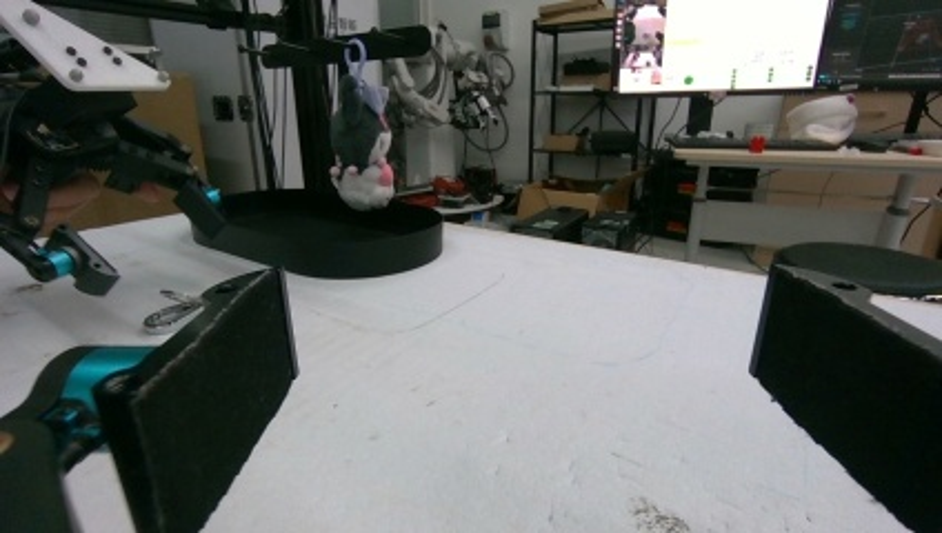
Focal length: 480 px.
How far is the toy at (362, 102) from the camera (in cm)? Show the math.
Physical size ≈ 15.5 cm
Endpoints: (362, 43), (362, 209)
Size in the image = 209 - 43 = 166 px
Depth = focal length · physical size / size in the image = 480 · 15.5 / 166 = 44.8 cm
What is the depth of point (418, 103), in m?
2.740
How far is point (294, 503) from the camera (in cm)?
17.2
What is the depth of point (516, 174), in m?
3.489
